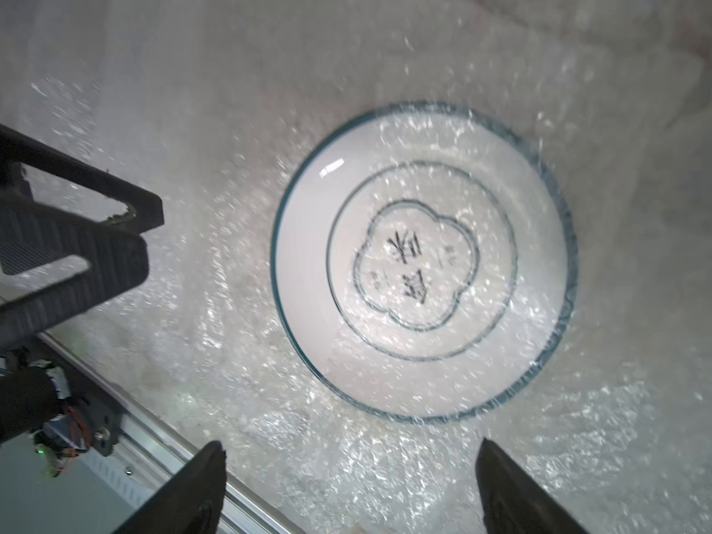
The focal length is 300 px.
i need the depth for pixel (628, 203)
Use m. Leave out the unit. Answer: 0.158
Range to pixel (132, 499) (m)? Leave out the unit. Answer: 0.344
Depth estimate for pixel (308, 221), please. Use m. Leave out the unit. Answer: 0.218
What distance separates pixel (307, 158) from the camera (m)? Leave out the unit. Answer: 0.211
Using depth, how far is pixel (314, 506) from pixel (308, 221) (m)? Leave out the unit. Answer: 0.228
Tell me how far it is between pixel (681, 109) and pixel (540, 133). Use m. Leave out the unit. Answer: 0.058
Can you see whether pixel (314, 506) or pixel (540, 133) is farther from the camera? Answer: pixel (314, 506)
